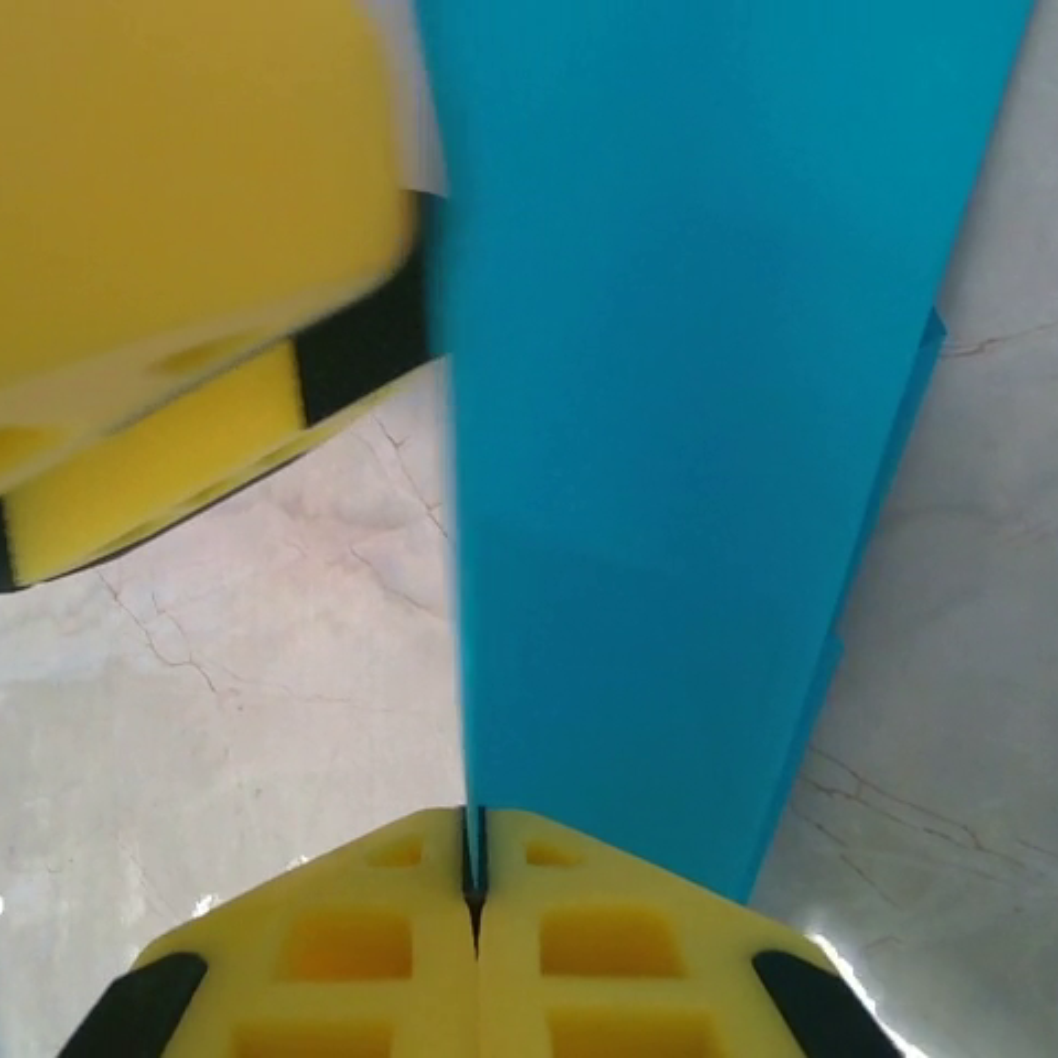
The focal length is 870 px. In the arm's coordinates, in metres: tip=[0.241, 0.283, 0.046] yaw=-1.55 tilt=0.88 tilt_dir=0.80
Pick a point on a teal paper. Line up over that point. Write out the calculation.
Teal paper: at (693, 397)
Going straight down, the gripper lands at: (598, 821)
Offset right in the picture ≈ 0.016 m
Offset up in the picture ≈ 0.053 m
Picture right, in the arm's axes = (cos(yaw), sin(yaw)) = (cos(-1.55), sin(-1.55)) = (0.021, -1.000)
Picture up, in the arm's axes = (-sin(yaw), cos(yaw)) = (1.000, 0.021)
Move = offset right × picture right + offset up × picture up = 0.016 × (0.021, -1.000) + 0.053 × (1.000, 0.021) = (0.053, -0.015) m
New position = tip + move = (0.241, 0.283) + (0.053, -0.015) = (0.294, 0.268) m
Distance to move = √(0.053² + (-0.015)²) = 0.055 m
Lined up before moving (within 0.02 m)? 0.055 ≥ 0.02, so no
